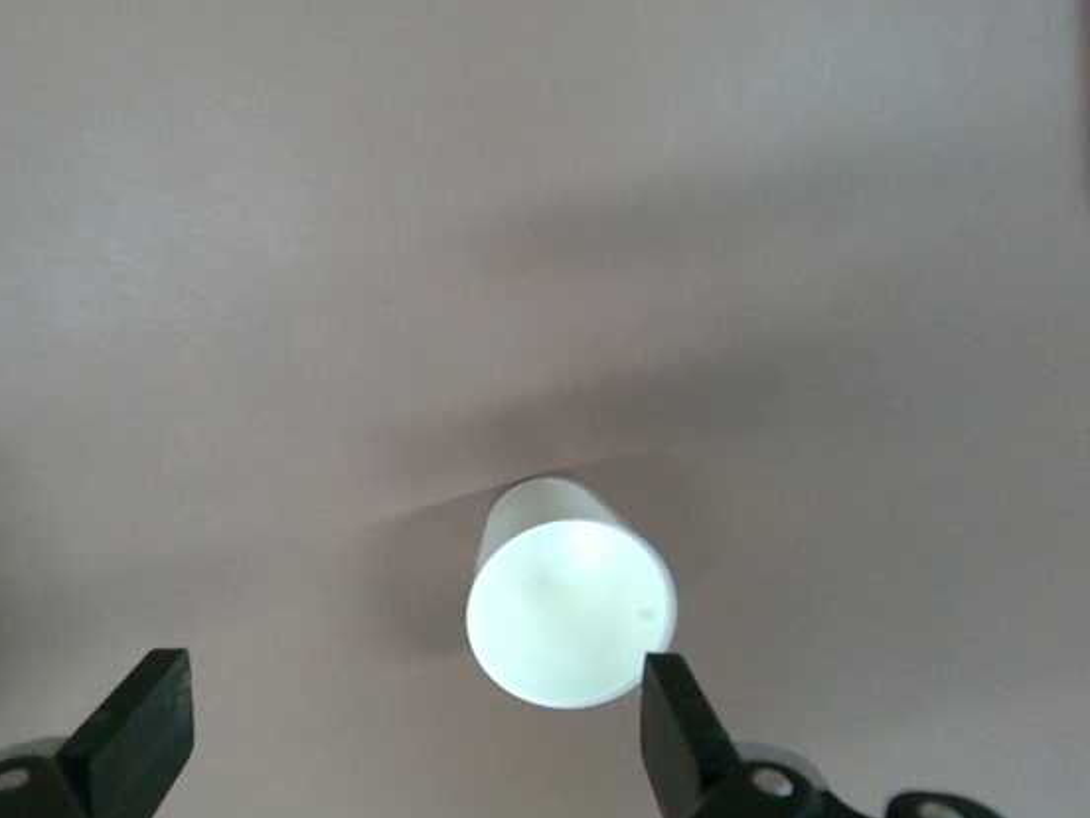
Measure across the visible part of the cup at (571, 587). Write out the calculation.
Actual size: about 7.6 cm
Opposite edges: (492, 676), (627, 526)
Size in pixels = sqrt((627 - 492)^2 + (676 - 526)^2) = 202 px
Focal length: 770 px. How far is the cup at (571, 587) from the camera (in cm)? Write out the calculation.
Depth = focal length * actual size / size in pixels = 770 * 7.6 / 202 = 29.0 cm
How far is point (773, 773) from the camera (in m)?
0.105
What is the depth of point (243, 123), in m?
0.320
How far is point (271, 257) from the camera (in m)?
0.332
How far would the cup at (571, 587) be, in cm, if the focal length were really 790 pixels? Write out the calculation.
Depth = focal length * actual size / size in pixels = 790 * 7.6 / 202 = 29.7 cm
